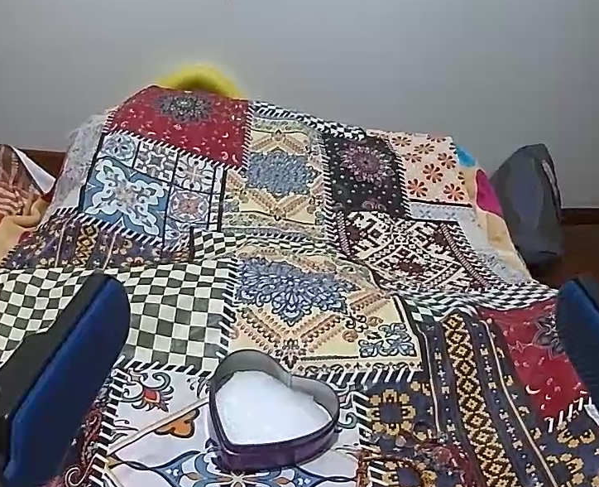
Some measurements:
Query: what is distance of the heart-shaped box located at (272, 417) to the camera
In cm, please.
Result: Approx. 37.6 cm.
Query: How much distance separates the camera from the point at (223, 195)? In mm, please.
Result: Approx. 800 mm.
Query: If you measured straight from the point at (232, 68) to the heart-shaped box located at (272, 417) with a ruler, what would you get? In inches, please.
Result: Approx. 53.9 in.
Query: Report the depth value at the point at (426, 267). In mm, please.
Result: Approx. 743 mm.
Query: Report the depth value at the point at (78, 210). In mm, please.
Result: Approx. 664 mm.
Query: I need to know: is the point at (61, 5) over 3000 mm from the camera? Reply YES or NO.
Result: NO.
